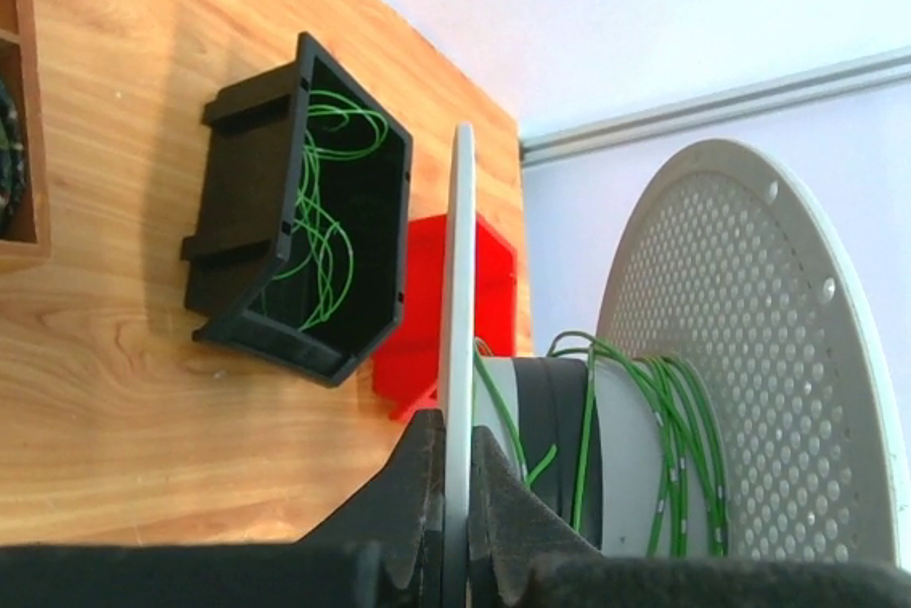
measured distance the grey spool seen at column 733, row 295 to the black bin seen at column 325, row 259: 37 centimeters
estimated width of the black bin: 13 centimeters
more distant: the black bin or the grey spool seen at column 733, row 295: the black bin
